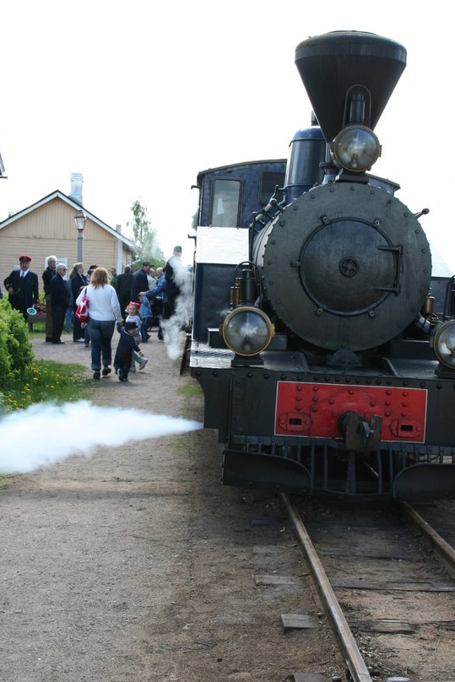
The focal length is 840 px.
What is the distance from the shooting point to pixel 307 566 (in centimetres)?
454

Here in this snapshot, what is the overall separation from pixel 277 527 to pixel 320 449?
79cm

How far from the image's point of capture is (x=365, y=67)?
547 cm

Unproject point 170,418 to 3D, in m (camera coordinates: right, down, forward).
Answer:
(-0.60, 0.82, 8.94)

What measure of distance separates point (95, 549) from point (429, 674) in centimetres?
214

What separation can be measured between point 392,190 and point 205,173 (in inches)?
95.9

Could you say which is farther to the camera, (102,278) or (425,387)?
(102,278)

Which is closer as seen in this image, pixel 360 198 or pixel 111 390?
pixel 360 198

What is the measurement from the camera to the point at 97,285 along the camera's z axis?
1104cm

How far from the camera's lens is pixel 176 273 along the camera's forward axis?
13.3 metres

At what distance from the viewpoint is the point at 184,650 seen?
11.6 feet

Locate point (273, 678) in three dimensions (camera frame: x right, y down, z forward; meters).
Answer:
(0.17, 1.29, 3.27)

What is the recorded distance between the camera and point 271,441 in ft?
17.0

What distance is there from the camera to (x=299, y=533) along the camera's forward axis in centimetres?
500

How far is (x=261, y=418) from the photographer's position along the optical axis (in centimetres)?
519

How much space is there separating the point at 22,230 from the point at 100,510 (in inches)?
1224

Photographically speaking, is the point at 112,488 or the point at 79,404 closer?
the point at 112,488

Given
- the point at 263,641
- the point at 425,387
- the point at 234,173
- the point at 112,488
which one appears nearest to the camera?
the point at 263,641

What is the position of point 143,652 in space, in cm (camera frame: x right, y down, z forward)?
(-35, 128, 349)

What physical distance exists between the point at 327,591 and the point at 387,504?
2230mm

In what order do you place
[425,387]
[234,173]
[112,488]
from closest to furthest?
[425,387] → [112,488] → [234,173]

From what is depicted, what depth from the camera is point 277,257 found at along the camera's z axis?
551 cm

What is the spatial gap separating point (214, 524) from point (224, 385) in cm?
93
